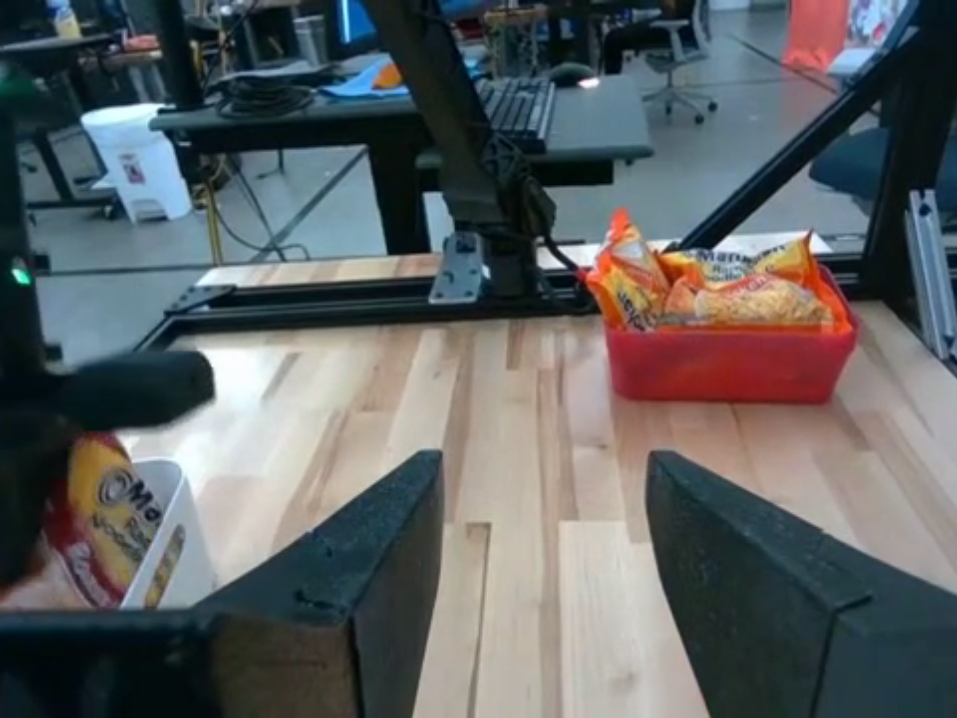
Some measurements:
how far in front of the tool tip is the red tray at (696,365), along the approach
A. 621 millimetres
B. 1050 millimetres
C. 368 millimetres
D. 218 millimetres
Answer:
C
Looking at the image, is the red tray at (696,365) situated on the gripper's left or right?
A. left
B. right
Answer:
B
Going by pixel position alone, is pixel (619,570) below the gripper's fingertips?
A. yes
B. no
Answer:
A
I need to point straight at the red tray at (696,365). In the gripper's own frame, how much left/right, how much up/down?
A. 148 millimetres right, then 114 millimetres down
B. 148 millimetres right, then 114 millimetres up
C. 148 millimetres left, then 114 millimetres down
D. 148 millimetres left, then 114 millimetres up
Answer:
A
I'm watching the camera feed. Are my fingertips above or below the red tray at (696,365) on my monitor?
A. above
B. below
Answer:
B
